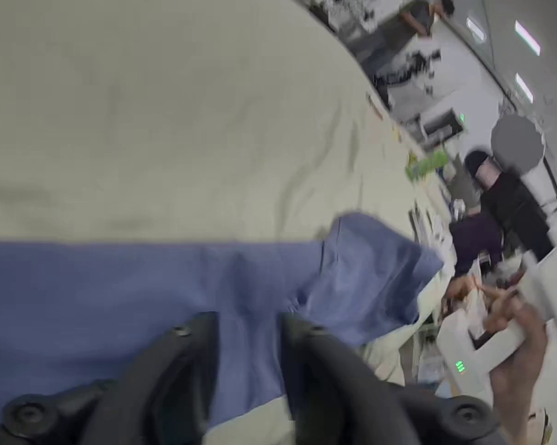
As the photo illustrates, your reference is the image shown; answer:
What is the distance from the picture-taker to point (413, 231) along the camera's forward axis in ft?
1.827

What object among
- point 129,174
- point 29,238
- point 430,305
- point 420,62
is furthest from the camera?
point 420,62

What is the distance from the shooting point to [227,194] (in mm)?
205

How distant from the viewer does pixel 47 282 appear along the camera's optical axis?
0.092 meters

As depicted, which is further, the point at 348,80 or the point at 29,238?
the point at 348,80

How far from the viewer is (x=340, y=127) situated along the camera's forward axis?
45.2 cm

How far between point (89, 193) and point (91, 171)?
0.049 ft

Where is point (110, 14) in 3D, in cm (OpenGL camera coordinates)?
(-16.6, 21.0, -16.5)

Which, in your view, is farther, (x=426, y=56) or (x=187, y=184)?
(x=426, y=56)

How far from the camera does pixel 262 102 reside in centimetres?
29.2

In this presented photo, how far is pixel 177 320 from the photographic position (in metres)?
0.140

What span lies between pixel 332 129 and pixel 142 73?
32.1cm

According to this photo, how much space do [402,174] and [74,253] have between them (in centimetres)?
75.7

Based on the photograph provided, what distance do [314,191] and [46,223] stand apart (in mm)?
263

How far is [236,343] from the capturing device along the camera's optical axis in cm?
16.5

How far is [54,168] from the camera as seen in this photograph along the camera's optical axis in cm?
11.1

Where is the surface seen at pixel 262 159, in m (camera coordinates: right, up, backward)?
(-0.016, 0.063, -0.253)

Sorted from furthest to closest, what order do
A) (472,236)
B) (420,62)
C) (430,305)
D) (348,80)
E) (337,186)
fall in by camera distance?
(420,62), (472,236), (348,80), (430,305), (337,186)

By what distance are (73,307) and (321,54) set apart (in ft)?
2.541

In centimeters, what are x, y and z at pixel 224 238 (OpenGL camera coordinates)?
(-4.0, -1.2, -18.8)

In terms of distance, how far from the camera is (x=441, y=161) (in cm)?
70.1

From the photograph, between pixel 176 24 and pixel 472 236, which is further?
pixel 472 236

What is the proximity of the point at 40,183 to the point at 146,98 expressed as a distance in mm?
111
